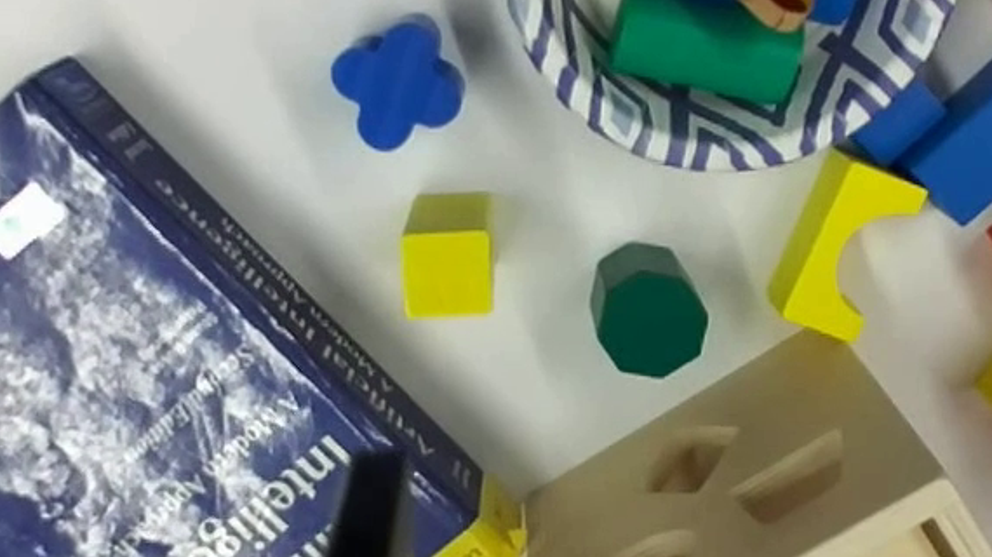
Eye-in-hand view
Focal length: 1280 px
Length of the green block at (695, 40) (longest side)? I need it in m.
roughly 0.062 m
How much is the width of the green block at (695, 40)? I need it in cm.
roughly 2.9 cm
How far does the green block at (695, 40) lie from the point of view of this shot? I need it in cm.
roughly 42.2 cm
